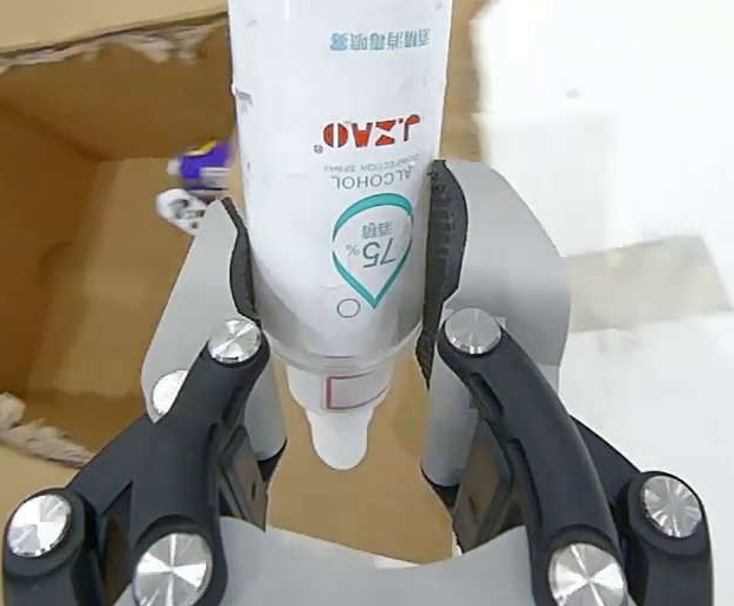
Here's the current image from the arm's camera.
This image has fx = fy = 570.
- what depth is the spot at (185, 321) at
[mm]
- 94 millimetres
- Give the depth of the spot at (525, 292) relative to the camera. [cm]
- 9 centimetres
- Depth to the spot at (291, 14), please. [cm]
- 8 centimetres
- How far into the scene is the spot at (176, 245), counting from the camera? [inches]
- 19 inches
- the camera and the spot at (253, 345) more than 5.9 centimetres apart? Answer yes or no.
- Yes
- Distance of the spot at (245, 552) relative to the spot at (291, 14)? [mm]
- 68 millimetres
